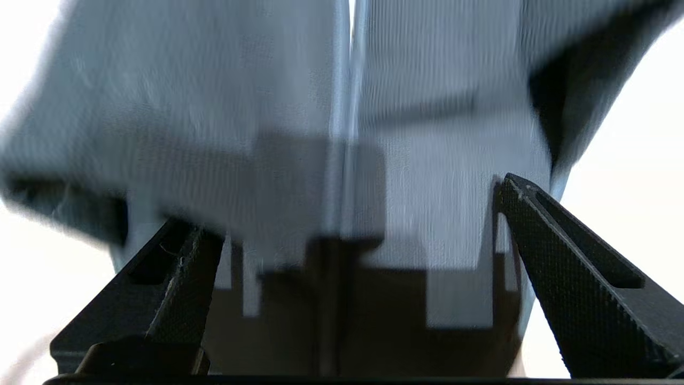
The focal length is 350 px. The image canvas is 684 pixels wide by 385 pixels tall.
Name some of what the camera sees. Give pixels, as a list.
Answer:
- slippers [342,133]

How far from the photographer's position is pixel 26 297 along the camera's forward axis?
15.0cm

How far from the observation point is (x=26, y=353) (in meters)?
0.150

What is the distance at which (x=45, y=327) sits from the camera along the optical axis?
150 mm
